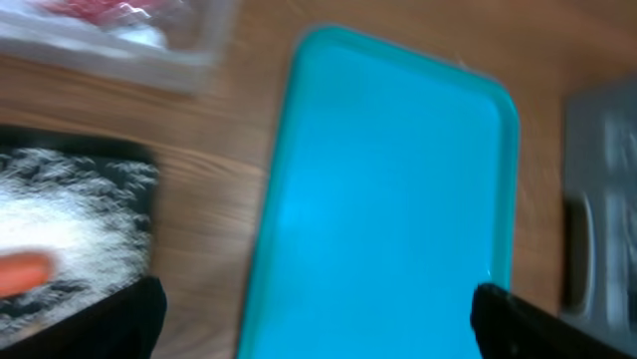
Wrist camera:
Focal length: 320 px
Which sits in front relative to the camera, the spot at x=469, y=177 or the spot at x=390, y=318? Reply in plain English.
Pretty sure it's the spot at x=390, y=318.
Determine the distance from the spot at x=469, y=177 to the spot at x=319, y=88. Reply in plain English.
My estimate is 22 centimeters.
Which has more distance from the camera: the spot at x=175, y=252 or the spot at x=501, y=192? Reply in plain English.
I think the spot at x=501, y=192.
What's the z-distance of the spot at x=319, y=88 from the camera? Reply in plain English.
The spot at x=319, y=88 sits about 36 centimeters away.
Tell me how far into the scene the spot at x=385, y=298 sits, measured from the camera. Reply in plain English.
Close to 35 centimeters.
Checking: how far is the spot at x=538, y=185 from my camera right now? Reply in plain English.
Estimated at 44 centimeters.
